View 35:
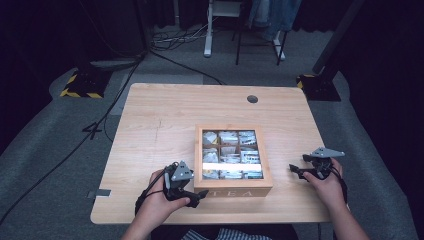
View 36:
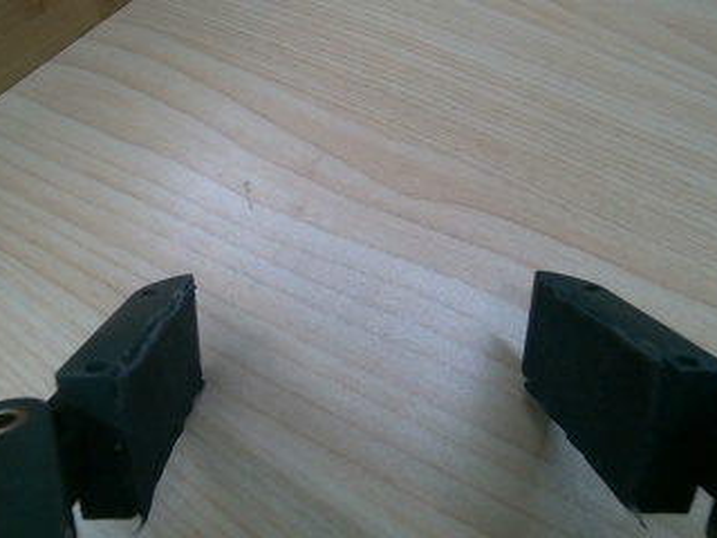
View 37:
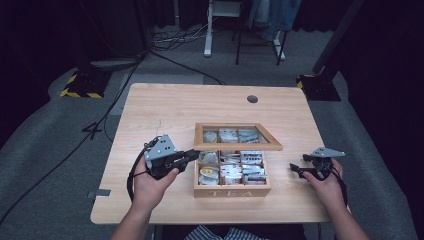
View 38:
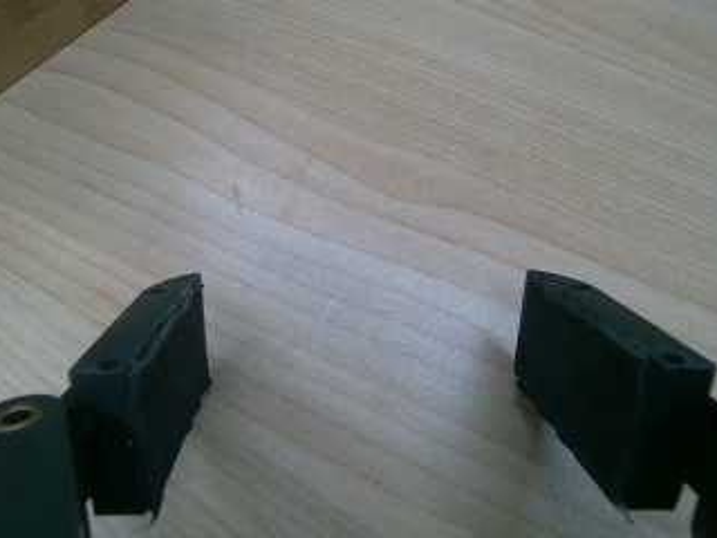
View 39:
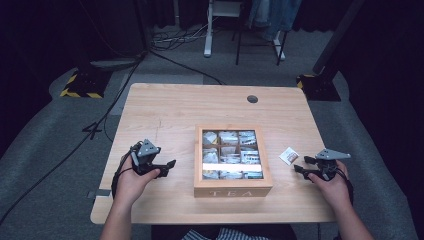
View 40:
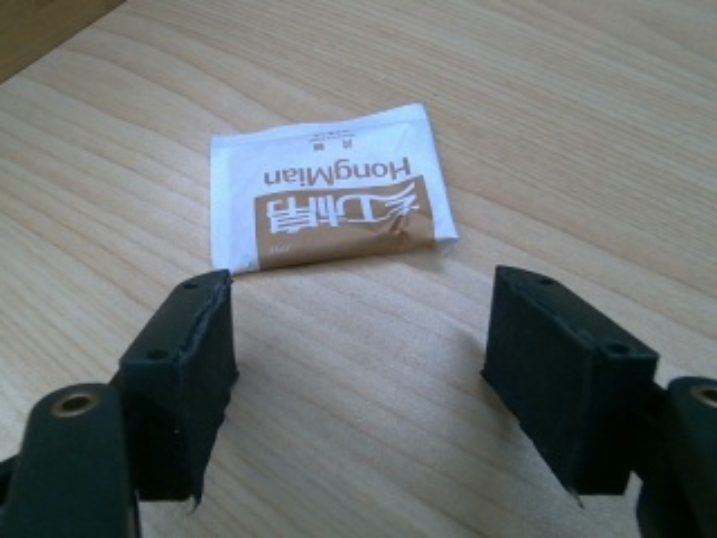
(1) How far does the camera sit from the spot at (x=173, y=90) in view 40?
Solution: 15 centimeters
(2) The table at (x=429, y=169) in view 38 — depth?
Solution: 14 centimeters
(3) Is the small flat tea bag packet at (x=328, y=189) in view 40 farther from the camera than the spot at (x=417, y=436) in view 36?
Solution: yes
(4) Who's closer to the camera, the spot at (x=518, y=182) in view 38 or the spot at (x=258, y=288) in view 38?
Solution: the spot at (x=258, y=288) in view 38
